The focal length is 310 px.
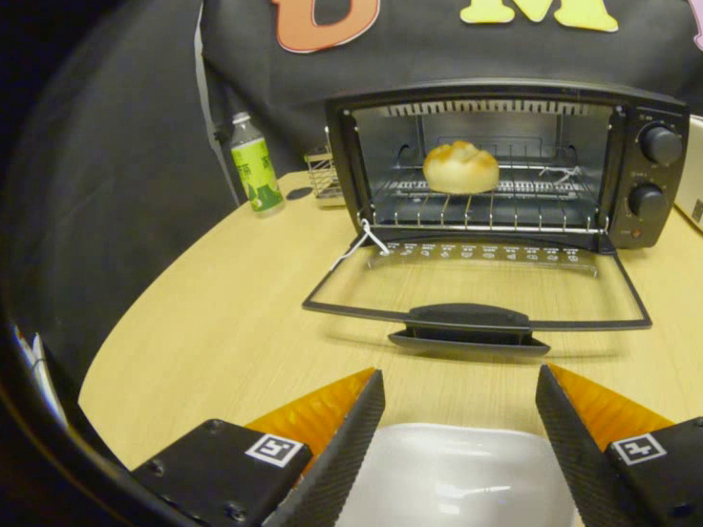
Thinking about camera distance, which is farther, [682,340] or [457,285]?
[457,285]

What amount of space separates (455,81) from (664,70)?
615mm

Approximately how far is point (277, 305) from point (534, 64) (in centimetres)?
65.3

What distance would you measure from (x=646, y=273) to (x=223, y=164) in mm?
984

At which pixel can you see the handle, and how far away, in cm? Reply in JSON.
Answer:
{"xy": [467, 317], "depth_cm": 18.2}

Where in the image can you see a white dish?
(453, 501)

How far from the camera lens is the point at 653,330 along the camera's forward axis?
15.1 cm

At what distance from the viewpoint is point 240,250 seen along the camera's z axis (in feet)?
1.524

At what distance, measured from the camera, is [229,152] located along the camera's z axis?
2.697 ft

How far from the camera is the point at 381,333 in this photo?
0.250 m

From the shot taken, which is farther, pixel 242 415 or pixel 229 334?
pixel 229 334

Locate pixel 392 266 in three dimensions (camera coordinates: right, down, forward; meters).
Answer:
(0.042, 0.004, 0.324)

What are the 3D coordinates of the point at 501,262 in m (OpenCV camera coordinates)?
(0.146, -0.002, 0.280)

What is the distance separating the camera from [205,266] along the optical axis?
1.492 feet

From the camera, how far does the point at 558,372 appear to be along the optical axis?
0.109 metres

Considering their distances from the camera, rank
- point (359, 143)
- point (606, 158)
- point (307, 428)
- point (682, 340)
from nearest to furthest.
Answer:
point (307, 428)
point (682, 340)
point (606, 158)
point (359, 143)

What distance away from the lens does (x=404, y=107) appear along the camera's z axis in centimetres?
23.6

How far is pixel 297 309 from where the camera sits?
30.7 centimetres

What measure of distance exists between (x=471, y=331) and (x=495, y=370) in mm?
40

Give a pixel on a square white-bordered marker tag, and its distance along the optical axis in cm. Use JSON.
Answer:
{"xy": [278, 449], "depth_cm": 7.6}

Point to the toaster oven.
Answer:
(509,162)
